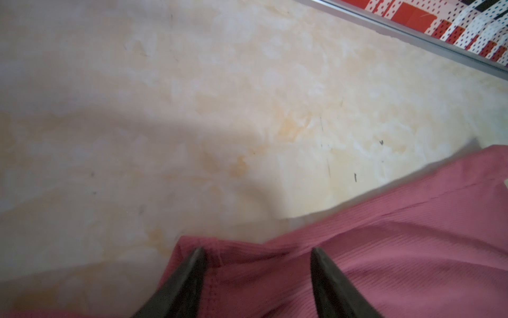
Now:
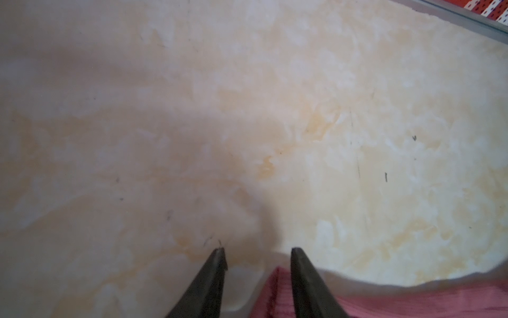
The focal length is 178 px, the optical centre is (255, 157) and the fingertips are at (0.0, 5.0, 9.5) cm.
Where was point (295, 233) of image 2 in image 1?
[267, 227]
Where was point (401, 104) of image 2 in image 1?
[368, 112]
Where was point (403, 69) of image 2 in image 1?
[370, 82]
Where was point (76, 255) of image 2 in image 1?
[41, 247]
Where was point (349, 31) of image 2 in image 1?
[319, 48]
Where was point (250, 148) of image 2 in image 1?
[225, 148]
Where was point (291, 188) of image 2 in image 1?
[264, 186]
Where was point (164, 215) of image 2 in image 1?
[136, 209]
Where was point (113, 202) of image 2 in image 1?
[86, 196]
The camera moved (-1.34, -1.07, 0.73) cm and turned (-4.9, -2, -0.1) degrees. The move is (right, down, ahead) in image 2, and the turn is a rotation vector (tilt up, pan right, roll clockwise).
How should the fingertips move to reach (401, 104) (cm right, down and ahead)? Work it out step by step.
Same point in image 1: (368, 112)
Lens distortion: small
With the camera's turn undone = (368, 112) rotated by (4.9, 2, 0.1) degrees = (380, 94)
Shift in x = 380 − 401 = -21 px
Pixels from centre = 380 − 255 = 125 px
Depth = (focal length × move right − pixels from centre × move ahead) ÷ shift = (178 × (-1.34) − 125 × 0.73) ÷ (-21) = (-238.52 − 91.25) ÷ (-21) = -329.77 ÷ (-21) = 15.7 cm
Right of the camera ≈ 12.8 cm
Down from the camera ≈ -4.4 cm
Offset = (right, down, depth) − fingertips = (12.8, -4.4, 15.7) − (0.0, 5.0, 9.5) = (12.8, -9.4, 6.2) cm
Is that point where the fingertips would close? no
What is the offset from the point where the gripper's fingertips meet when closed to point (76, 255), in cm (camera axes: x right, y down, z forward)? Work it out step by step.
Same point in image 1: (41, 247)
Lens distortion: small
With the camera's turn undone = (41, 247) rotated by (4.9, 2, 0.1) degrees = (63, 225)
Shift in y = 225 − 255 = -30 px
Pixels from centre = 225 − 157 = 68 px
Depth = (focal length × move down − pixels from centre × move ahead) ÷ shift = (178 × (-1.07) − 68 × 0.73) ÷ (-30) = (-190.46 − 49.64) ÷ (-30) = -240.1 ÷ (-30) = 8.0 cm
Right of the camera ≈ -8.1 cm
Down from the camera ≈ 4.2 cm
Offset = (right, down, depth) − fingertips = (-8.1, 4.2, 8.0) − (0.0, 5.0, 9.5) = (-8.1, -0.8, -1.5) cm
Is that point where the fingertips would close? no
